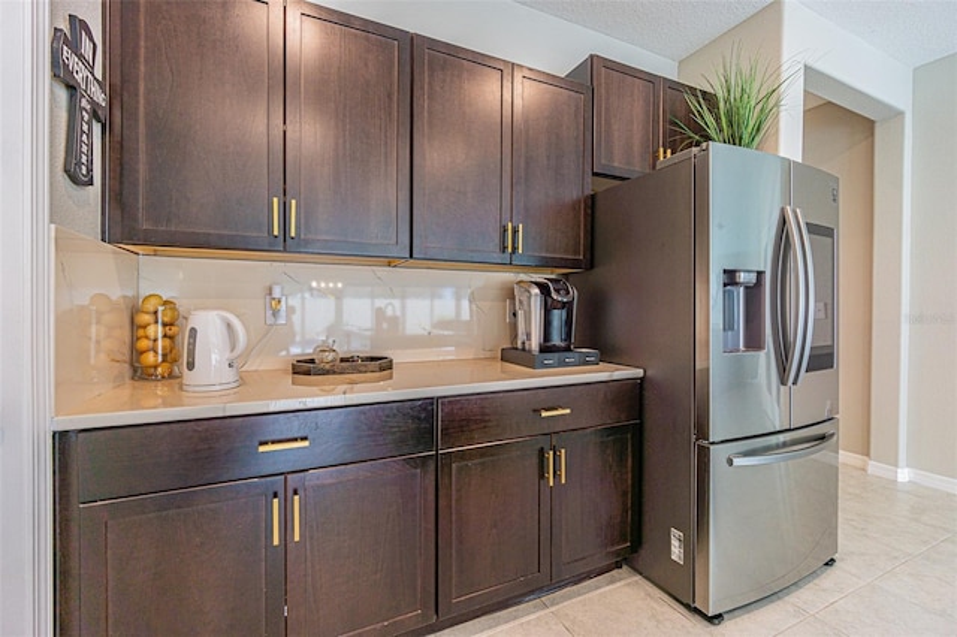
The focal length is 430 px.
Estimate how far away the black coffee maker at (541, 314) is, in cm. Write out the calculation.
Opposite edges: (545, 277), (545, 352)
Physical size ≈ 34.9 cm
Apparent size = 352 - 277 = 75 px
Depth = focal length * physical size / apparent size = 430 * 34.9 / 75 = 200.1 cm
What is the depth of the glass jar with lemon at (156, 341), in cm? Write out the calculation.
Opposite edges: (157, 293), (156, 379)
Physical size ≈ 31.4 cm
Apparent size = sqrt((157 - 156)^2 + (379 - 293)^2) = 86 px
Depth = focal length * physical size / apparent size = 430 * 31.4 / 86 = 157.0 cm
